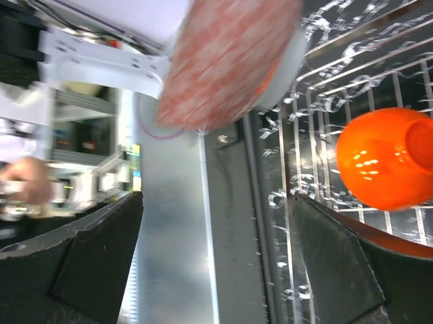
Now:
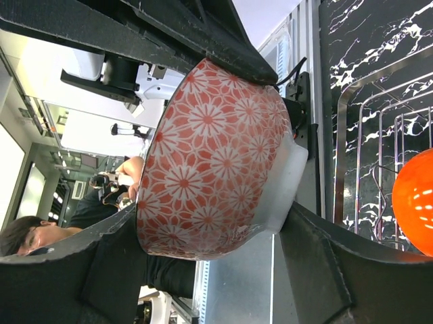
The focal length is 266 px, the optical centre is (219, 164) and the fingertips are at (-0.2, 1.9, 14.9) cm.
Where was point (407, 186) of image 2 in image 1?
[347, 149]
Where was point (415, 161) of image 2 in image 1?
[350, 128]
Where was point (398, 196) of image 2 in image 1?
[340, 159]
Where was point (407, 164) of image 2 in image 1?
[343, 131]
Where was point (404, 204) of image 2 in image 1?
[344, 166]
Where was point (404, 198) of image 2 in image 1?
[342, 161]
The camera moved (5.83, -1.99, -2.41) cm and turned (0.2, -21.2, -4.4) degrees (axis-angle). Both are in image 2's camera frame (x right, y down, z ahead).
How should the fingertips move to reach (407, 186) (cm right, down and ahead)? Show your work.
In image 1: (347, 149)
Lens distortion: small
Without the rotation = (347, 149) rotated by (-0.2, 21.2, 4.4) degrees = (504, 163)
Parallax in x = 504 − 407 = 97 px
Pixels from centre = 504 − 219 = 285 px
Depth = (focal length × move right − pixels from centre × move ahead) / parallax = (266 × 5.83 − 285 × (-2.41)) / 97 = (1550.78 − (-686.85)) / 97 = 2237.63 / 97 = 23.1 cm
Right of the camera ≈ 16.6 cm
Down from the camera ≈ 1.9 cm
Offset = (right, down, depth) − fingertips = (16.6, 1.9, 23.1) − (-0.2, 1.9, 14.9) = (16.8, 0.0, 8.2) cm
Would the fingertips close on that exact spot? no
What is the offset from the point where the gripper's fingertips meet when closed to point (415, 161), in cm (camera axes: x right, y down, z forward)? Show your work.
In image 1: (350, 128)
Lens distortion: small
Without the rotation = (350, 128) rotated by (-0.2, 21.2, 4.4) degrees = (512, 135)
Parallax in x = 512 − 415 = 97 px
Pixels from centre = 512 − 219 = 293 px
Depth = (focal length × move right − pixels from centre × move ahead) / parallax = (266 × 5.83 − 293 × (-2.41)) / 97 = (1550.78 − (-706.13)) / 97 = 2256.91 / 97 = 23.3 cm
Right of the camera ≈ 17.4 cm
Down from the camera ≈ -0.3 cm
Offset = (right, down, depth) − fingertips = (17.4, -0.3, 23.3) − (-0.2, 1.9, 14.9) = (17.6, -2.2, 8.4) cm
Would the fingertips close on that exact spot? no
